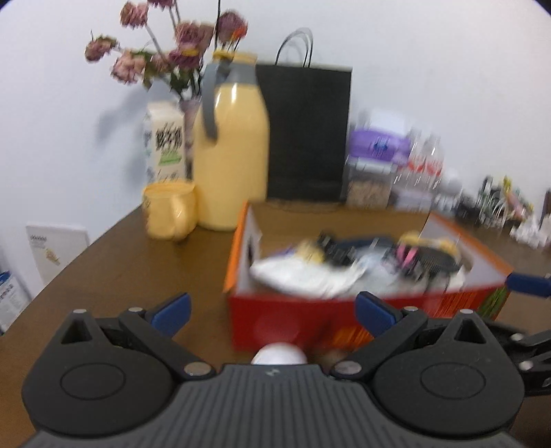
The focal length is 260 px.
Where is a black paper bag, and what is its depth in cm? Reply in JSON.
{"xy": [307, 131], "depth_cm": 52.2}
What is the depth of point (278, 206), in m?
0.387
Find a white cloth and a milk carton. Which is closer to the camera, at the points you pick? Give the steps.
White cloth: at (303, 276), depth: about 22.3 cm
Milk carton: at (164, 145), depth: about 46.7 cm
Depths: 22.3 < 46.7
Closer to the camera: white cloth
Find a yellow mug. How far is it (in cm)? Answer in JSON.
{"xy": [169, 214], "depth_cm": 38.3}
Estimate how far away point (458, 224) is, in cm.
57.3
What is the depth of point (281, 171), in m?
0.556
